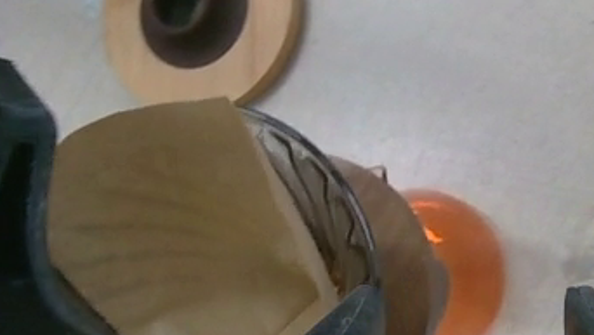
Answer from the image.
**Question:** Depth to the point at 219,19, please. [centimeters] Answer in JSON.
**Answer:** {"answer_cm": 44.0}

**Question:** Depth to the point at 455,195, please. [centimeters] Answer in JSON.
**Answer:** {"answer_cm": 38.3}

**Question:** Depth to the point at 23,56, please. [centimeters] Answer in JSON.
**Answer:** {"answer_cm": 51.5}

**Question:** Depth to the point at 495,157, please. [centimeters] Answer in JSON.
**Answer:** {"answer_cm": 37.6}

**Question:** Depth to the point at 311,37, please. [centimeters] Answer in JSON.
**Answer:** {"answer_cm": 43.1}

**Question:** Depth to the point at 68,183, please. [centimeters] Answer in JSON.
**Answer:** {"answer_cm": 23.0}

